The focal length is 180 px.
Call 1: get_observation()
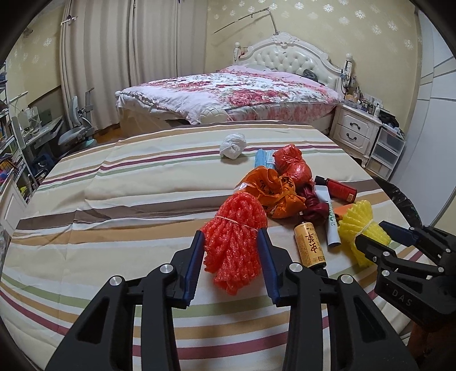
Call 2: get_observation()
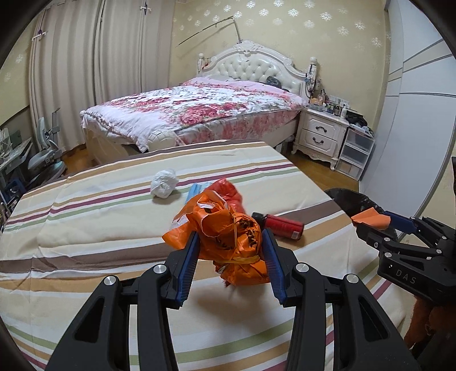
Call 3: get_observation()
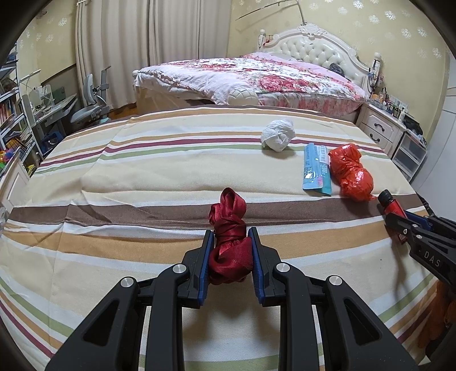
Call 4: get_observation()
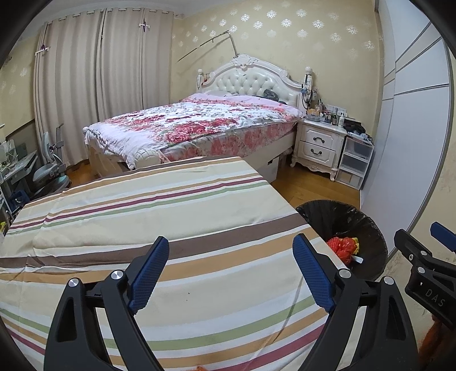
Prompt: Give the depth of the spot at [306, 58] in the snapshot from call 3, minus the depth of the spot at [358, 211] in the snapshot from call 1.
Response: 1.492 metres

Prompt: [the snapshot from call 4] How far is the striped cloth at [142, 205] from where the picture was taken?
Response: 0.296 metres

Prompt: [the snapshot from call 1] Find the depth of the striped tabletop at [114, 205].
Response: 0.209 metres

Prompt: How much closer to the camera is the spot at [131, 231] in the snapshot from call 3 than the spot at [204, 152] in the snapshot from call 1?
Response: 0.179 metres

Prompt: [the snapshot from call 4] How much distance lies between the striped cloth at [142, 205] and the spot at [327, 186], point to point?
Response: 1.718 metres

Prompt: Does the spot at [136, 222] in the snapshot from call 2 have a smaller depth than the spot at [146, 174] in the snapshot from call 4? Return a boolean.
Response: True

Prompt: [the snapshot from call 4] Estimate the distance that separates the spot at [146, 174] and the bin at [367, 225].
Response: 0.596 metres

